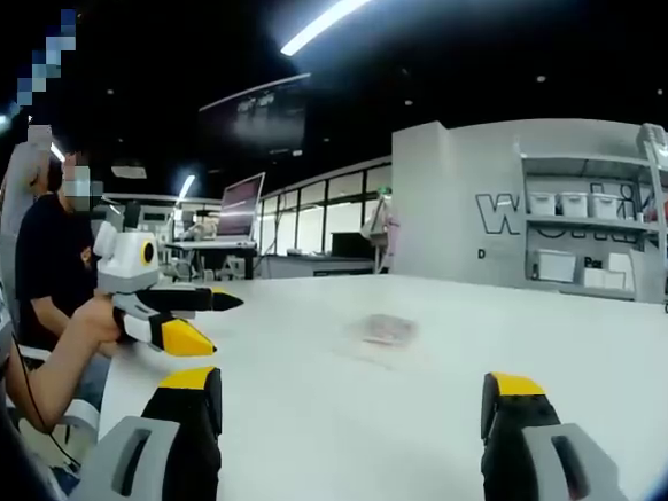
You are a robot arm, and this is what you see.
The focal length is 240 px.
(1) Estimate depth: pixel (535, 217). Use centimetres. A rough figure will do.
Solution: 176 centimetres.
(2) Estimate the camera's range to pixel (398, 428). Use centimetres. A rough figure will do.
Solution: 13 centimetres.
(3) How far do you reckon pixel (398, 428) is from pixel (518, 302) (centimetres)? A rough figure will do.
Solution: 65 centimetres.
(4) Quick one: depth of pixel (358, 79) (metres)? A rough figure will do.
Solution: 2.46 metres.
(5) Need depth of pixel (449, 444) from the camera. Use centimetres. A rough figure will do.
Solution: 11 centimetres.
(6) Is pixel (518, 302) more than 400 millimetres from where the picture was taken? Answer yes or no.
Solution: Yes.
